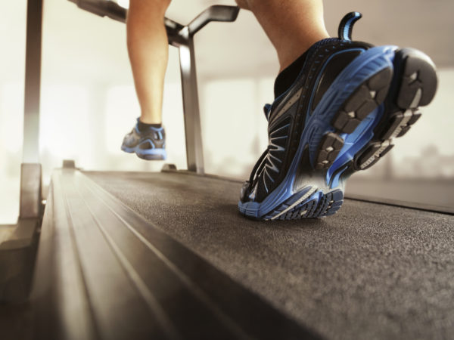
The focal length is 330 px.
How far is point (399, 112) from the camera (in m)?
0.35
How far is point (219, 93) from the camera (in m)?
2.38
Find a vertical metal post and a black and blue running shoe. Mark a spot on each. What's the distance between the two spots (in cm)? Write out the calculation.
Vertical metal post: at (191, 104), depth ≈ 170.1 cm
Black and blue running shoe: at (335, 124), depth ≈ 35.0 cm
Offset across the image ≈ 41.7 cm
Depth offset = 170.1 - 35.0 = 135.1 cm
Straight-line distance = √(offset across the image² + depth offset²) = √(41.7² + 135.1²) = 141.4 cm
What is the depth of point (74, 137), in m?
1.87
